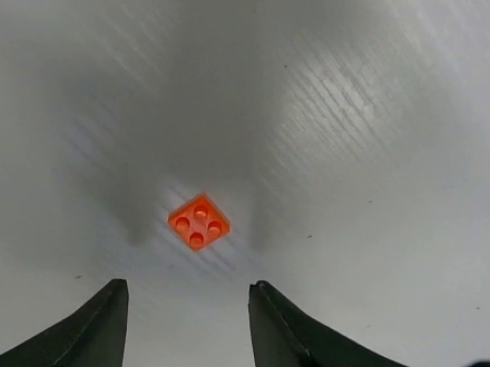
Q: What is the separation between the fingertips and the small orange lego in centimetres?
A: 2.4 cm
